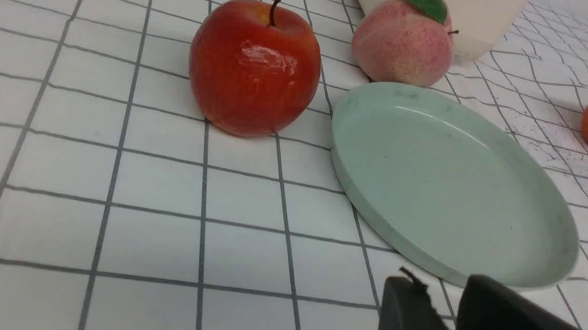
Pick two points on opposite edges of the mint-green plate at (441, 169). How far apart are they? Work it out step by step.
Actual size ≈ 17.8 cm
Opposite edges: (335, 106), (565, 276)
Size in pixels = √((565 - 335)² + (276 - 106)²) = 286 px
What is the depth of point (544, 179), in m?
0.351
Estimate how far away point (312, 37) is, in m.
0.273
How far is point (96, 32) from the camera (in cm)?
31.7
